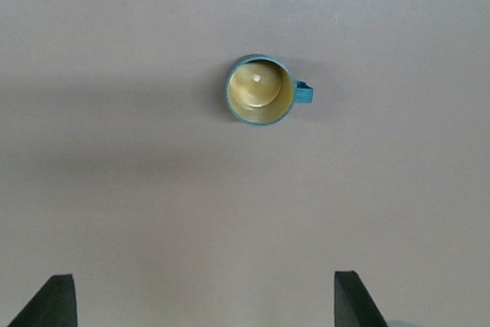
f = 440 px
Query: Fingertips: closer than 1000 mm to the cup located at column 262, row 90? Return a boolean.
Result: True
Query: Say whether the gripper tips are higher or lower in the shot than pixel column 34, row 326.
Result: Higher
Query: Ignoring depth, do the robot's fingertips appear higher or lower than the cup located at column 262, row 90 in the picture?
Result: Lower
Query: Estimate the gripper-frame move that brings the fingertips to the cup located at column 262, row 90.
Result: Right by 54 mm, up by 51 mm and forward by 443 mm
